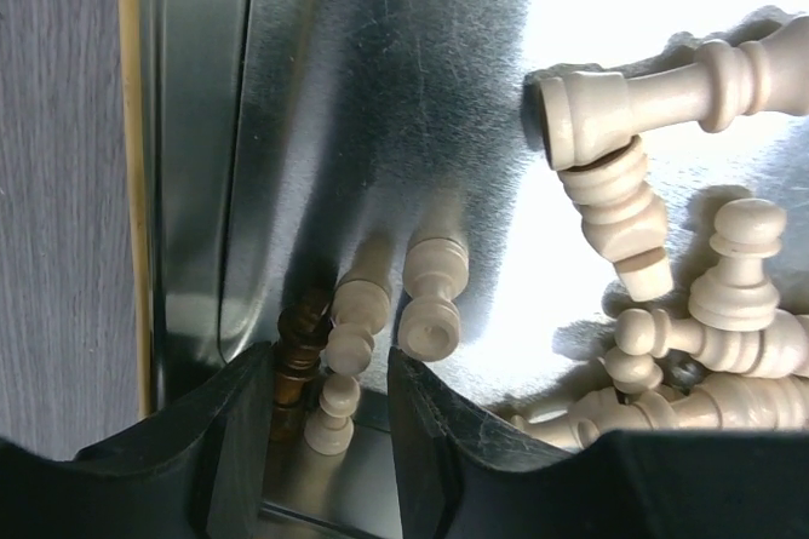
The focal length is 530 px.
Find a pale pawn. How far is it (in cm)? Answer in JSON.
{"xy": [735, 296], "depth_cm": 11.2}
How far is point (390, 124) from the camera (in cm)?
12.0
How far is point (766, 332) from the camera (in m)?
0.12
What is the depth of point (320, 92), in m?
0.12
